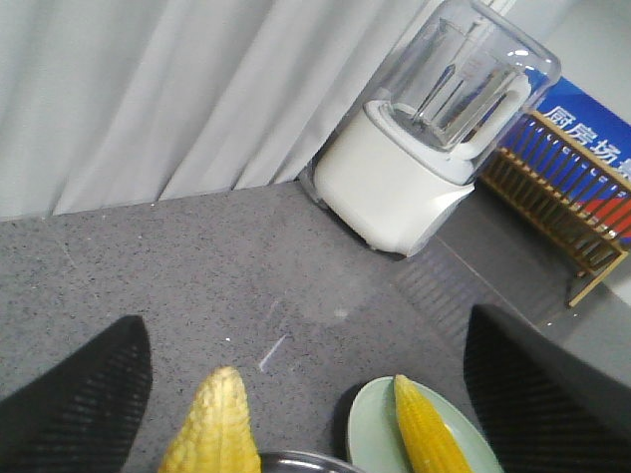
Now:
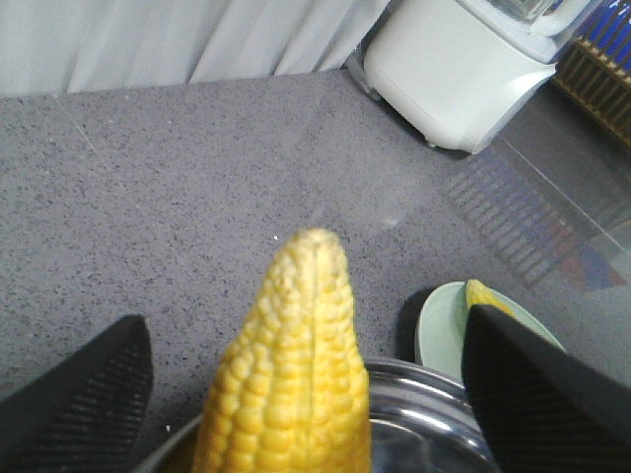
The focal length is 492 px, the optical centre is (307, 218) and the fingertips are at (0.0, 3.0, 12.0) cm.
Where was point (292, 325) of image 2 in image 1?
[208, 429]
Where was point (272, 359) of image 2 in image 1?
[195, 450]
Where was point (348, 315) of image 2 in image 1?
[244, 421]
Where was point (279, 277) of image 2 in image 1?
[201, 399]
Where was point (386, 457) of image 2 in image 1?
out of view
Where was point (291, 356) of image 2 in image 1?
[207, 448]
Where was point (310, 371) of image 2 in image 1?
[218, 457]
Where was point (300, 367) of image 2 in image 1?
[212, 455]
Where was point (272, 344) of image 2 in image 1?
[196, 441]
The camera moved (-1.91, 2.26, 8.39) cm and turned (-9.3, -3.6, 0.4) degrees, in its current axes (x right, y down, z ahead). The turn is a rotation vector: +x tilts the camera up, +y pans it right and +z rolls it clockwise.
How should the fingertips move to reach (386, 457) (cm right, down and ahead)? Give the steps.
Same point in image 1: out of view, so can't triangulate
Depth: about 20.7 cm
Right of the camera = (x - centre x) * depth / focal length = (386 - 307) * 20.7 / 492 = 3.3 cm
Down from the camera = (y - centre y) * depth / focal length = (457 - 218) * 20.7 / 492 = 10.1 cm
From the fingertips = (right, down, depth) - fingertips = (3.3, 10.1, 20.7) - (0.0, 3.0, 12.0) = (3.3, 7.1, 8.7) cm
Would the fingertips close on that exact spot? no
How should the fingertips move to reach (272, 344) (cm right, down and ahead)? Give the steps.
Same point in image 1: (196, 441)
Lens distortion: small, but the parallax is too slight for a reliable depth
Depth: about 11.0 cm
Right of the camera = (x - centre x) * depth / focal length = (272 - 307) * 11.0 / 492 = -0.8 cm
Down from the camera = (y - centre y) * depth / focal length = (344 - 218) * 11.0 / 492 = 2.8 cm
From the fingertips = (right, down, depth) - fingertips = (-0.8, 2.8, 11.0) - (0.0, 3.0, 12.0) = (-0.8, -0.2, -1.0) cm
Would the fingertips close on that exact spot? yes
